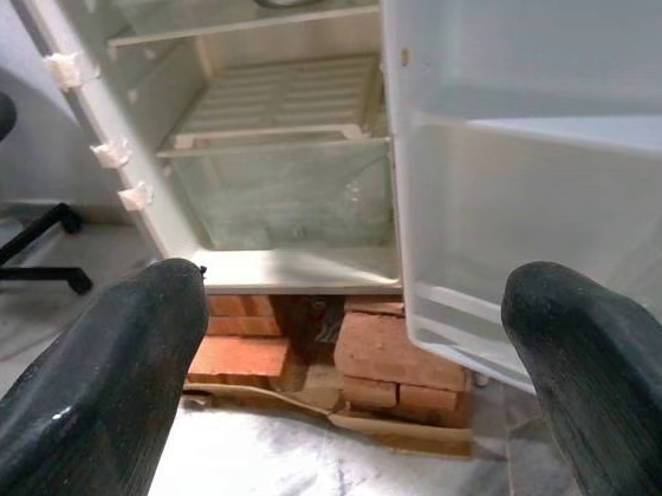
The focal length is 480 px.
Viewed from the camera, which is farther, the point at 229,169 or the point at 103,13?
the point at 229,169

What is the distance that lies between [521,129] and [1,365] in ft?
4.165

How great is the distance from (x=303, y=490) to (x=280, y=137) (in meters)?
0.607

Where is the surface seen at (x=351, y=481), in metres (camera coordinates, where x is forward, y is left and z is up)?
(0.839, -0.036, -0.412)

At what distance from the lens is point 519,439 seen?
84.5 cm

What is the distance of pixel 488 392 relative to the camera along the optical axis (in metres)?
0.914

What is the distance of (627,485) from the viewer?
0.210ft

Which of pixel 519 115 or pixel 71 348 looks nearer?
pixel 71 348

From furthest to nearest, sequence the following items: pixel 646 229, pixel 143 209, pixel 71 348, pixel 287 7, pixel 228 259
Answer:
1. pixel 228 259
2. pixel 143 209
3. pixel 287 7
4. pixel 646 229
5. pixel 71 348

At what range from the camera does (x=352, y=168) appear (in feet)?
2.548

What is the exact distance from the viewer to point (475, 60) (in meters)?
0.437

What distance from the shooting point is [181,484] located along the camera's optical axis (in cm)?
87.8

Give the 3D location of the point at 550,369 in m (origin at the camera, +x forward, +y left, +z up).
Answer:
(0.083, -0.038, -0.021)

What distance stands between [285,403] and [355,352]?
0.742 ft

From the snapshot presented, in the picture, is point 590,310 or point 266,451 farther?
point 266,451

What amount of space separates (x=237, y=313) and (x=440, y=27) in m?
0.695

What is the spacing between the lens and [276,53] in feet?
3.046

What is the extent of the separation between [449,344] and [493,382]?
359 mm

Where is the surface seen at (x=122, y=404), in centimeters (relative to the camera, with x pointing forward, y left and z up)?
(6.3, 2.8, -2.1)

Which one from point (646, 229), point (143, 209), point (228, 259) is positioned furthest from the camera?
point (228, 259)

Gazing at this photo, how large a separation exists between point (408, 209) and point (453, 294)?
12.7cm

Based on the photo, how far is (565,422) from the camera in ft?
0.261

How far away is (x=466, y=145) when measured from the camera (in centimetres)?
44.5
